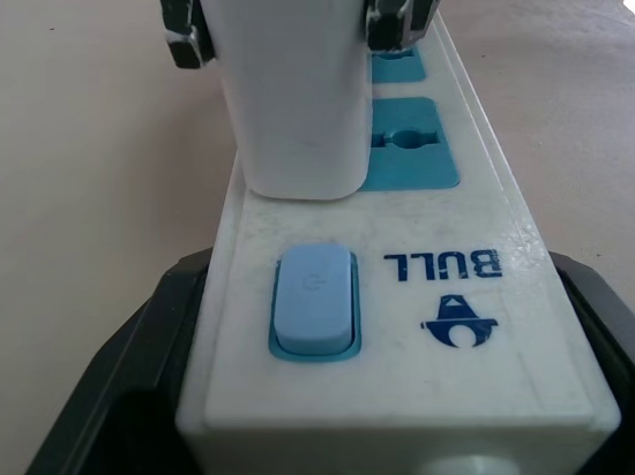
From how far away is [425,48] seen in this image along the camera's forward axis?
129 millimetres

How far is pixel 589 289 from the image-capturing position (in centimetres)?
7.5

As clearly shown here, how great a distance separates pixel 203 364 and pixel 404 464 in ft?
0.10

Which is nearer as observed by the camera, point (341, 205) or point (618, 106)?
point (341, 205)

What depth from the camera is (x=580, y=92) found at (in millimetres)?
174

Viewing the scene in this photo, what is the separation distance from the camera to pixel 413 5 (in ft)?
0.21

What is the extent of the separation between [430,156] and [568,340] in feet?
0.15

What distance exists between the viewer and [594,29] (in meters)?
0.21

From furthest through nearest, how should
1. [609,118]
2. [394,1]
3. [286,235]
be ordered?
[609,118] → [286,235] → [394,1]

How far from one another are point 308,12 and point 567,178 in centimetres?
11.3

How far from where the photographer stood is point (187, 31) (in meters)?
0.07

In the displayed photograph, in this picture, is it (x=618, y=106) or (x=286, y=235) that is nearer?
(x=286, y=235)

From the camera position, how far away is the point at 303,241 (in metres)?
0.08

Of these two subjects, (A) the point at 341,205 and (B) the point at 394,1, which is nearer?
(B) the point at 394,1

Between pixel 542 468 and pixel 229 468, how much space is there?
0.04 meters

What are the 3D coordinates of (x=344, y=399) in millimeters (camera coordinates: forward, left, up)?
(61, -4, -21)

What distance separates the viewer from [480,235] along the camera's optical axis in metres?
0.08

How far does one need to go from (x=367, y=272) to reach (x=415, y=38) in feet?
0.12

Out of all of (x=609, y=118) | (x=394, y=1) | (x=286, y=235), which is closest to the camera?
(x=394, y=1)

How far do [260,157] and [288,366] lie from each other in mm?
37

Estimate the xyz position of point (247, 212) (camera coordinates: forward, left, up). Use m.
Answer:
(0.086, 0.013, 0.005)

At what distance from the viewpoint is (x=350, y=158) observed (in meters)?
0.08

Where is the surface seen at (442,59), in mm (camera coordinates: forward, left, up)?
(125, -35, 50)
